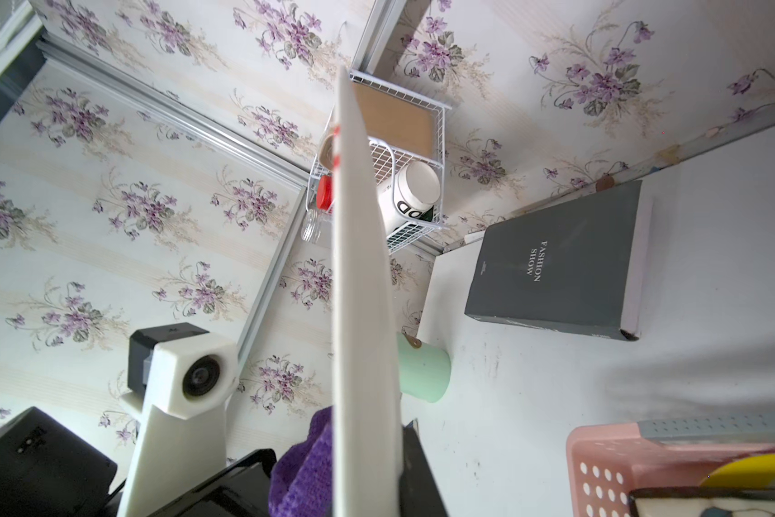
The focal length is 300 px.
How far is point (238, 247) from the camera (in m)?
0.707
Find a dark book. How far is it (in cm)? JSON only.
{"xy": [563, 259], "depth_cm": 42.1}
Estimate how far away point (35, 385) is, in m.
0.542
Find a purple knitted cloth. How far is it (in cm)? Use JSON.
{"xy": [300, 489], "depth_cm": 11.2}
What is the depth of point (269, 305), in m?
0.717
